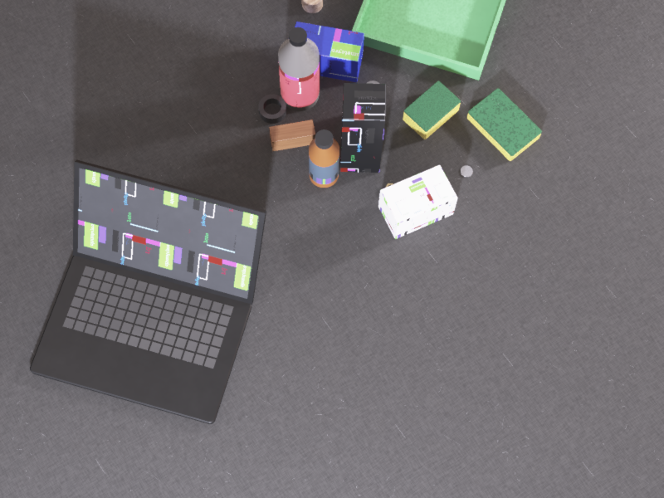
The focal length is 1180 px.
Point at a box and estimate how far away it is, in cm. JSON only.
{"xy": [363, 127], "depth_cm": 192.4}
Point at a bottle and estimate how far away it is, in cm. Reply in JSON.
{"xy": [299, 70], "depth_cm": 199.6}
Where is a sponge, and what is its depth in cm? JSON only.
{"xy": [504, 124], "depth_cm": 209.8}
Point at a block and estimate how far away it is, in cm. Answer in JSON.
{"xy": [292, 134], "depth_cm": 207.2}
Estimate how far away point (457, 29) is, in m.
2.190
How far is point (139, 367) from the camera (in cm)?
195.0
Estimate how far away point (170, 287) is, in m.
1.999
